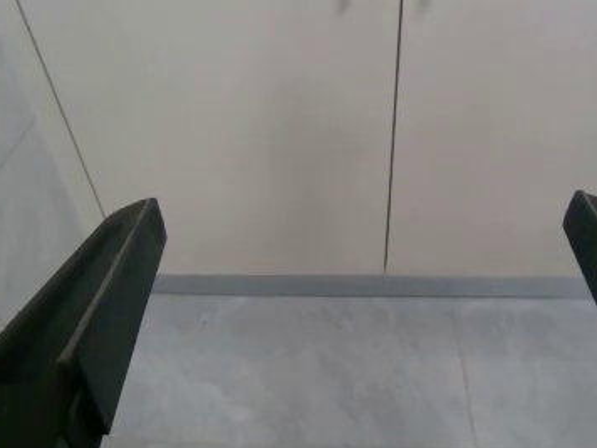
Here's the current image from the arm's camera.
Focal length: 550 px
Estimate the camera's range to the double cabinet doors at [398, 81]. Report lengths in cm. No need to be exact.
approximately 63 cm
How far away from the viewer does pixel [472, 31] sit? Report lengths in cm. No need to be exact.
approximately 58 cm
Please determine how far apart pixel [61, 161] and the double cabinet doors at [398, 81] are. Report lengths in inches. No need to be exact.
approximately 18 in
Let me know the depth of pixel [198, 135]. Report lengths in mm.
approximately 696 mm
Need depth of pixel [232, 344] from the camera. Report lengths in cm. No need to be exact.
approximately 95 cm
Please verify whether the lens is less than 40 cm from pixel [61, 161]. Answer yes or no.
no
